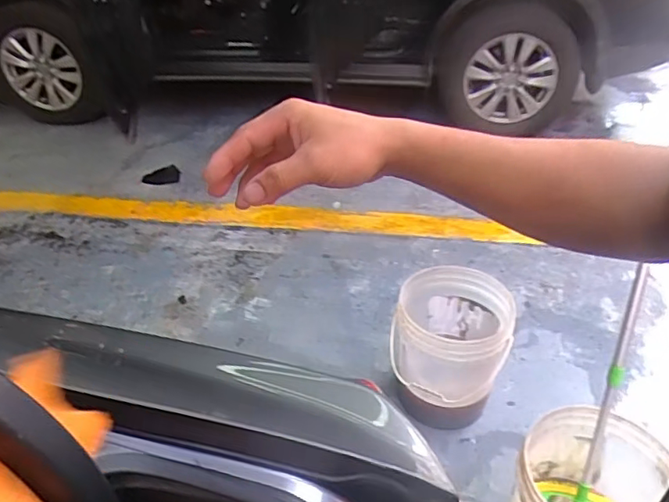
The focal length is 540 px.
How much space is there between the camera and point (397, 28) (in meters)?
2.64

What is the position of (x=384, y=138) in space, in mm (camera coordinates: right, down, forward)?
(38, -85, 411)

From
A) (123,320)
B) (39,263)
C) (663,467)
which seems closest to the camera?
(663,467)

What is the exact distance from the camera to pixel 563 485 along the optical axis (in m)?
1.24

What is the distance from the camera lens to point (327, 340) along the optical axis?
175.4cm

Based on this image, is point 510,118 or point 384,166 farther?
point 510,118

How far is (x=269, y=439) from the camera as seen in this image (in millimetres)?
422

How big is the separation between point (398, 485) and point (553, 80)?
2.51 m

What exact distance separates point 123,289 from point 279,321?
58.5 centimetres

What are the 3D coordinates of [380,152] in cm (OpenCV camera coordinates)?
(3.5, -7.4, 41.0)

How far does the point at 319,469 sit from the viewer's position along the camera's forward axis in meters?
0.42

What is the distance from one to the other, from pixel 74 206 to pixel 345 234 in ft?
3.73

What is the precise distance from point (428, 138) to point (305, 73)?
220.0 cm

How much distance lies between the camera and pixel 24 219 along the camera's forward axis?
7.258 ft

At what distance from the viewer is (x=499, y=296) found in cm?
145.0

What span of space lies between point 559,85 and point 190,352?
252.9 cm

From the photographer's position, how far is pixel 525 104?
256.5cm

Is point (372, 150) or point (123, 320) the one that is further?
point (123, 320)

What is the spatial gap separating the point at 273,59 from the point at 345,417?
7.106 ft

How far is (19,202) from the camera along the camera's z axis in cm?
223.7

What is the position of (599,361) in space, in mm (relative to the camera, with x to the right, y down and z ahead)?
(817, 342, 1677)

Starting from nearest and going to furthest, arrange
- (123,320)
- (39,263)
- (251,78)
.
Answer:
1. (123,320)
2. (39,263)
3. (251,78)

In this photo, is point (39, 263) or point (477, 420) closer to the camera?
point (477, 420)
